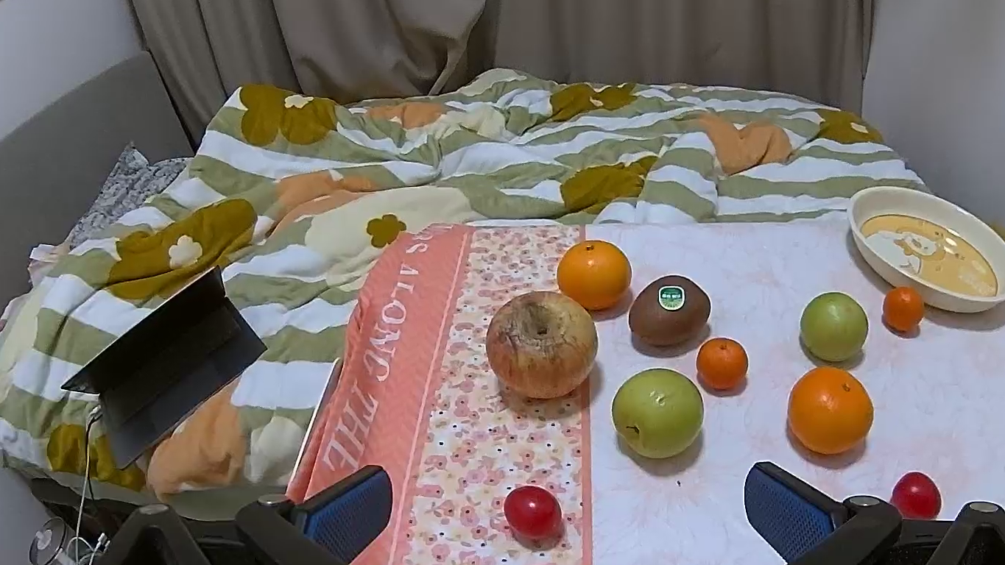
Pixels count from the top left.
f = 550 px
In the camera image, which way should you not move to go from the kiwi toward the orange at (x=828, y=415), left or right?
Left
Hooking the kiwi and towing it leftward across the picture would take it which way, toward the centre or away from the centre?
Toward the centre
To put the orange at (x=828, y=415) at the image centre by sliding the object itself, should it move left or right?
Left
